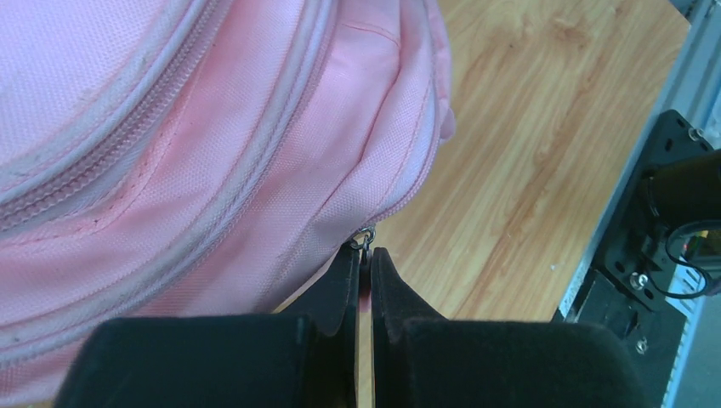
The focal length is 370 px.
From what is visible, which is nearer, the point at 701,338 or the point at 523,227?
the point at 523,227

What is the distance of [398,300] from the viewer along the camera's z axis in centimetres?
8.8

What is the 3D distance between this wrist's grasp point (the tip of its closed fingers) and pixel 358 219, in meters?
0.018

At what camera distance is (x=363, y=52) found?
0.539ft

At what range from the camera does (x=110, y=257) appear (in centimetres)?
12.2

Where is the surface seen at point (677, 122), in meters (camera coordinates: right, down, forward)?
(0.310, -0.085, 0.362)

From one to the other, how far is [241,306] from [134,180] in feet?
0.189

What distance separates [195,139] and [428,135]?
0.087m

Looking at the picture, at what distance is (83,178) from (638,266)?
0.374 metres

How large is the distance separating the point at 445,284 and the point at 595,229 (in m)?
0.153

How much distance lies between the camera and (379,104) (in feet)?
0.520

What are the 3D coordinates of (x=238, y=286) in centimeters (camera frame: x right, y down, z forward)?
(-4.7, 2.9, 13.5)

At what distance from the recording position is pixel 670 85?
0.381m

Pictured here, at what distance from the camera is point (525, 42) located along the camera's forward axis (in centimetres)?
32.6

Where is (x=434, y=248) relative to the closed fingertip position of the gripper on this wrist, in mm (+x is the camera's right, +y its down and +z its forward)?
(48, 10, 106)

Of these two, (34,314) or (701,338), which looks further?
(701,338)

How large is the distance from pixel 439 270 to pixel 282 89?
0.551 feet

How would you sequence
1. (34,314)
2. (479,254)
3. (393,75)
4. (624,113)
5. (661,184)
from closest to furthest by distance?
(34,314) < (393,75) < (479,254) < (661,184) < (624,113)

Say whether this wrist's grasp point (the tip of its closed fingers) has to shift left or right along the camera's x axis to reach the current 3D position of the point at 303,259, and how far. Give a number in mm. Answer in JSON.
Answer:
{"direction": "left", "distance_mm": 23}

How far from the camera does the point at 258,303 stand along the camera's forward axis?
136 millimetres

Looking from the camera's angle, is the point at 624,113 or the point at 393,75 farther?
the point at 624,113

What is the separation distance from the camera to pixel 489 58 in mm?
308

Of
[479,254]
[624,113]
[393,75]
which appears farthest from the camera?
[624,113]

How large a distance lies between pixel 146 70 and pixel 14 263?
0.243 ft

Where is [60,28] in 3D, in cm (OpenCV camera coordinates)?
(-9.4, -5.5, 11.1)

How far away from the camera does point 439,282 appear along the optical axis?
251 mm

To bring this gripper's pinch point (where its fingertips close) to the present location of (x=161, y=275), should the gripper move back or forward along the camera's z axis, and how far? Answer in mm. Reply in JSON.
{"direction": "back", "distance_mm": 25}
